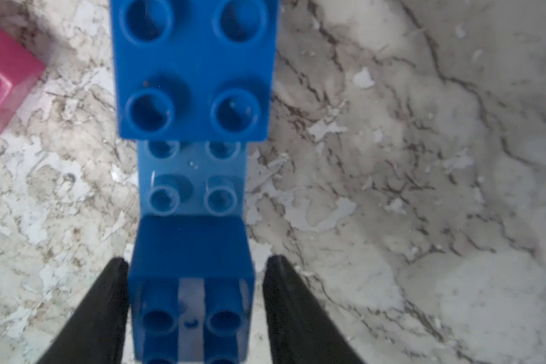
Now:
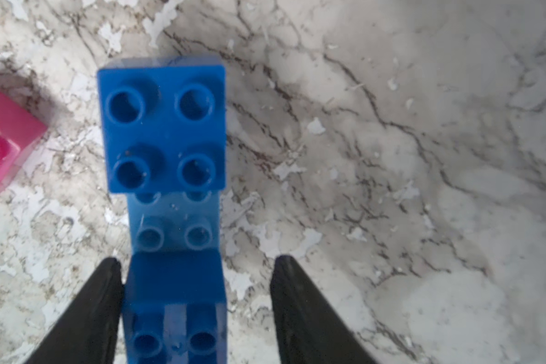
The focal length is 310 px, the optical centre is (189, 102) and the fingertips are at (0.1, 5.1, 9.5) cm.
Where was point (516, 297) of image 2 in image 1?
out of view
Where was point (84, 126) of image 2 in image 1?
[89, 66]
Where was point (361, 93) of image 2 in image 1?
[422, 40]
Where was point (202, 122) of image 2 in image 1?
[248, 46]
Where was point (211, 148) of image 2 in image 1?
[255, 82]
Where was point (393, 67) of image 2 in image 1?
[464, 9]
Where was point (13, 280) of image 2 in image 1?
[7, 240]
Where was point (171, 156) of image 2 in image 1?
[203, 92]
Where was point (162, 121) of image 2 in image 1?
[194, 41]
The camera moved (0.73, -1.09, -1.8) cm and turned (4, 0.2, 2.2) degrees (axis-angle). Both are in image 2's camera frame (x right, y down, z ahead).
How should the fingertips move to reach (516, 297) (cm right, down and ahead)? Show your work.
In image 1: out of view, so can't triangulate
Estimated depth ≈ 14.1 cm
Right of the camera ≈ 15.0 cm
Down from the camera ≈ 8.4 cm
From the fingertips = (right, down, depth) - fingertips = (15.0, 8.4, 14.1) - (0.1, 5.1, 9.5) = (14.9, 3.3, 4.6) cm
Between the fingers? no
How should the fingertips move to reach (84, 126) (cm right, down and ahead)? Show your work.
In image 1: (89, 66)
Lens distortion: small, but non-square pixels can throw off triangulation
Estimated depth ≈ 11.8 cm
Right of the camera = (x - centre x) · depth / focal length = (84 - 189) · 11.8 / 310 = -4.0 cm
Down from the camera = (y - centre y) · depth / focal length = (126 - 102) · 11.8 / 310 = 0.9 cm
From the fingertips = (right, down, depth) - fingertips = (-4.0, 0.9, 11.8) - (0.1, 5.1, 9.5) = (-4.1, -4.2, 2.3) cm
Between the fingers? no
